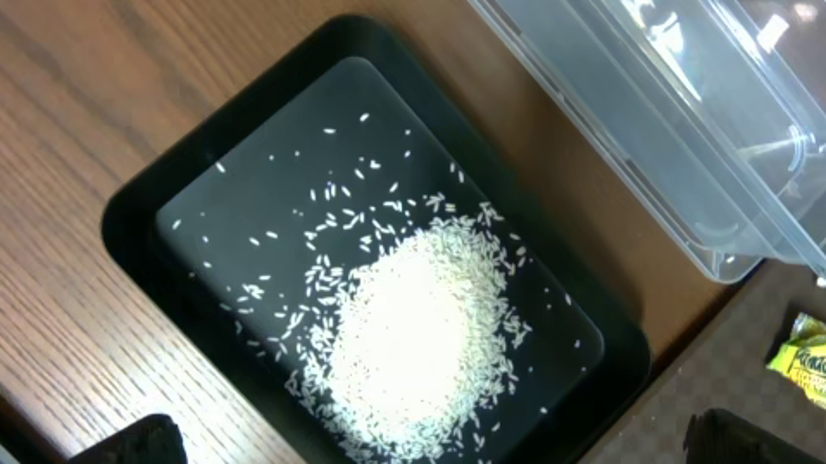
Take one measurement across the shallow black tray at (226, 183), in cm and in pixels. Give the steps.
Real size ≈ 20.2 cm
Edges: (261, 411), (510, 174)
Apparent size = √((510 − 261)² + (411 − 174)²) = 344 px
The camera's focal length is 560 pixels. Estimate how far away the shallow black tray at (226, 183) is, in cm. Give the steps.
Distance from the camera = focal length × real size ÷ apparent size = 560 × 20.2 ÷ 344 = 32.9 cm
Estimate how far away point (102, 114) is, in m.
0.318
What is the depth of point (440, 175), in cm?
34.4
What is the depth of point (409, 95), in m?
0.339
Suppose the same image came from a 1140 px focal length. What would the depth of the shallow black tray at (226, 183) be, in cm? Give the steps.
Distance from the camera = focal length × real size ÷ apparent size = 1140 × 20.2 ÷ 344 = 66.9 cm
